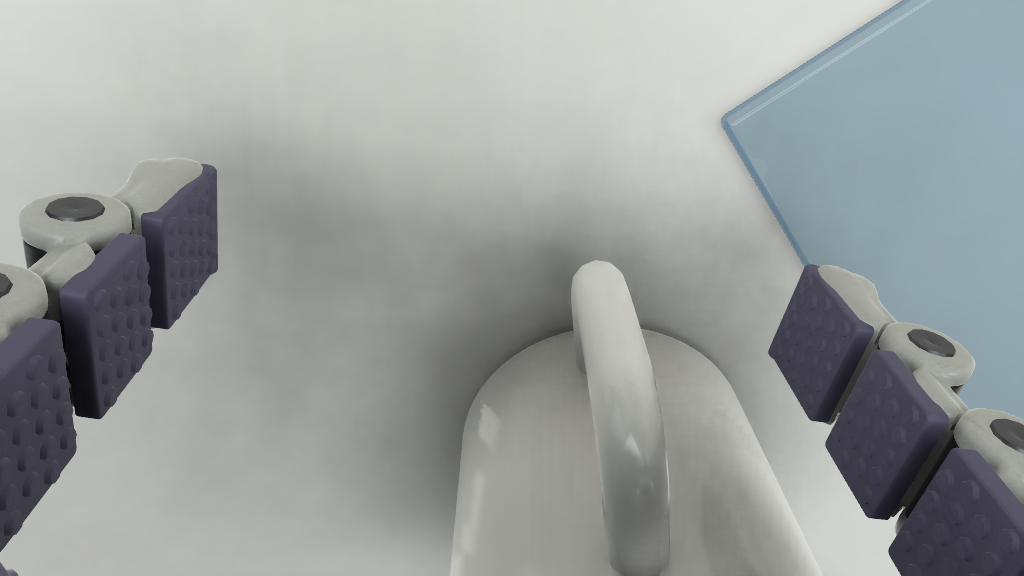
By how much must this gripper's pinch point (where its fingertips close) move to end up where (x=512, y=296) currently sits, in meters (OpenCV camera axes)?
(0.000, 0.007, 0.044)

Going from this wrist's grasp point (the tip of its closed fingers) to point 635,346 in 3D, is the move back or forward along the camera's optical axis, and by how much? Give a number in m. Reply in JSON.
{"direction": "back", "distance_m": 0.027}

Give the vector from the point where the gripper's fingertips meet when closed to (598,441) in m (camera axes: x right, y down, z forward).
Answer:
(0.014, 0.029, -0.032)

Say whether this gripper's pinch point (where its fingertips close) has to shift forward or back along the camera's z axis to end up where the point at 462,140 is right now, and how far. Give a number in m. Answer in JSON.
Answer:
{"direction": "forward", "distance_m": 0.023}

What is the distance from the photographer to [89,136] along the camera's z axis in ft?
0.559

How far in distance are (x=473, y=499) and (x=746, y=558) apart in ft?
0.203

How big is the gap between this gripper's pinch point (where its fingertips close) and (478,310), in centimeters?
4.8

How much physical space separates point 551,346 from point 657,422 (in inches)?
3.03

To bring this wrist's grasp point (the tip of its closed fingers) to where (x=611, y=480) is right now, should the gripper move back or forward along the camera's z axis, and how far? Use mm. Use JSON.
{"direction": "back", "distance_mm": 34}

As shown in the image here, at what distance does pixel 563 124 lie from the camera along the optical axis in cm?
17.1

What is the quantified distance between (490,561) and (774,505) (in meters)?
0.059

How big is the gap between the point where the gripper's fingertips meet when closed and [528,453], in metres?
0.042

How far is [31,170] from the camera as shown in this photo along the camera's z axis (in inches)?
6.86

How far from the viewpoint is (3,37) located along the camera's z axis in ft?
0.522

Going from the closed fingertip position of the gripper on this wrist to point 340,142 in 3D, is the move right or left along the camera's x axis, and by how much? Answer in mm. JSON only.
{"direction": "left", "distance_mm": 40}

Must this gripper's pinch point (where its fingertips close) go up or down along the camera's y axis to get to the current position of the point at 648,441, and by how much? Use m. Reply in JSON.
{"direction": "down", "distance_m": 0.028}

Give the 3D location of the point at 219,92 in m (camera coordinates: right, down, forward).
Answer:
(-0.065, -0.044, 0.166)

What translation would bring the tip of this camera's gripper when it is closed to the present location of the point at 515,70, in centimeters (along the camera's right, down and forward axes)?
(0.1, -4.4, 1.5)

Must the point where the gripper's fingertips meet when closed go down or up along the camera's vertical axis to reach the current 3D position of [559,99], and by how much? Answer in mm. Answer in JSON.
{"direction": "up", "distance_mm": 38}

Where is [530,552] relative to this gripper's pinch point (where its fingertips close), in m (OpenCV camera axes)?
(0.003, 0.054, -0.012)
